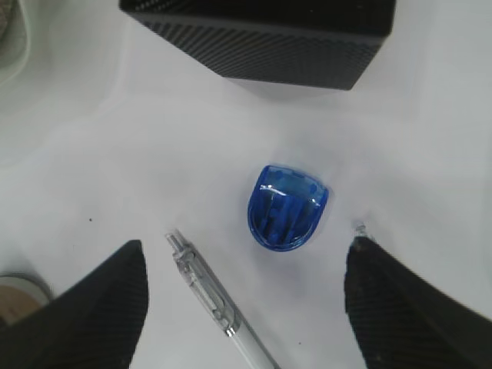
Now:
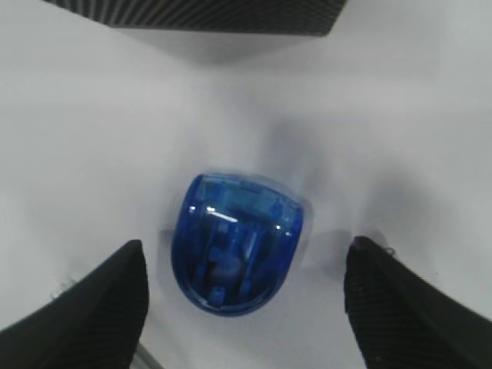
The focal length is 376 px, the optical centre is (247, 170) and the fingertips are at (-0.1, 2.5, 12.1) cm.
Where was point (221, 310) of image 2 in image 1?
[275, 246]
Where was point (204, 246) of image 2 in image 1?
[266, 208]
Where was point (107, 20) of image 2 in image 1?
[219, 72]
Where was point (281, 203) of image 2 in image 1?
[316, 185]
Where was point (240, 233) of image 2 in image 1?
[289, 201]
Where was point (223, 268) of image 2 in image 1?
[277, 221]
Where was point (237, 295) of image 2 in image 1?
[285, 238]
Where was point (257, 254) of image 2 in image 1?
[298, 215]
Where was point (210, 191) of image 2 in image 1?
[273, 175]
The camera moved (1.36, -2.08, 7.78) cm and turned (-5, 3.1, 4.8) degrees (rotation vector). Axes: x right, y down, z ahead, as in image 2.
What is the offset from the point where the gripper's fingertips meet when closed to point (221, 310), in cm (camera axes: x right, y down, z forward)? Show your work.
Match in image 1: (275, 246)
Lens distortion: small
With the camera's turn undone = (275, 246) rotated by (5, -3.1, -4.8) degrees = (259, 211)
Disparity in y = 211 - 310 = -99 px
Pixels from centre = 211 - 170 = 41 px
Depth = (focal length * move down - pixels from centre * move ahead) / disparity = (376 * (-2.08) - 41 * 7.78) / (-99) = (-782.08 - 318.98) / (-99) = -1101.06 / (-99) = 11.1 cm
Right of the camera = (x - centre x) * depth / focal length = (221 - 247) * 11.1 / 376 = -0.8 cm
Down from the camera = (y - centre y) * depth / focal length = (310 - 170) * 11.1 / 376 = 4.1 cm
From the fingertips = (right, down, depth) - fingertips = (-0.8, 4.1, 11.1) - (-0.1, 2.5, 12.1) = (-0.7, 1.6, -1.0) cm
Between the fingers? maybe
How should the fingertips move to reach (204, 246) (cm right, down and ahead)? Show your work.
Match in image 1: (266, 208)
Lens distortion: small
With the camera's turn undone = (266, 208) rotated by (5, -3.1, -4.8) degrees = (247, 174)
Disparity in y = 174 - 246 = -72 px
Pixels from centre = 174 - 170 = 4 px
Depth = (focal length * move down - pixels from centre * move ahead) / disparity = (376 * (-2.08) - 4 * 7.78) / (-72) = (-782.08 - 31.12) / (-72) = -813.2 / (-72) = 11.3 cm
Right of the camera = (x - centre x) * depth / focal length = (204 - 247) * 11.3 / 376 = -1.3 cm
Down from the camera = (y - centre y) * depth / focal length = (246 - 170) * 11.3 / 376 = 2.3 cm
From the fingertips = (right, down, depth) - fingertips = (-1.3, 2.3, 11.3) - (-0.1, 2.5, 12.1) = (-1.2, -0.2, -0.8) cm
Between the fingers? yes
